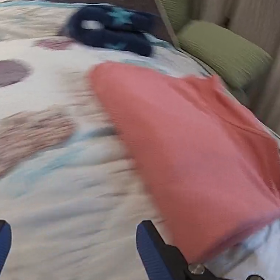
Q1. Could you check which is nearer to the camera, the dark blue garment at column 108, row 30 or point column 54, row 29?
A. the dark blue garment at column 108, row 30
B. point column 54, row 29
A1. A

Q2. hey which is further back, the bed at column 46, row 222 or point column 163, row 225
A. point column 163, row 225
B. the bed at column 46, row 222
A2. A

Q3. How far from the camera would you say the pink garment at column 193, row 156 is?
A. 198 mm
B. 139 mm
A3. A

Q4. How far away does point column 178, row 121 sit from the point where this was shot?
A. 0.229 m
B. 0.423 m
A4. A

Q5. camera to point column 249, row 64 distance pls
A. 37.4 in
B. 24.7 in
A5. A

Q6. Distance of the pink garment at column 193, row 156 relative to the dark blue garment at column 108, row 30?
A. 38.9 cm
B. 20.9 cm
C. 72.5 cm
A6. A

